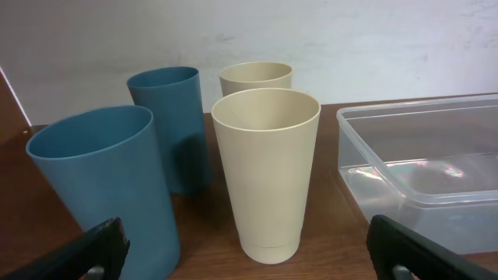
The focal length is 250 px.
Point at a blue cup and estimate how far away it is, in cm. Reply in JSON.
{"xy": [165, 88], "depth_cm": 28.2}
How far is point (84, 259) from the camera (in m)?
0.072
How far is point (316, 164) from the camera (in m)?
0.417
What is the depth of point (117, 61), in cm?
56.4
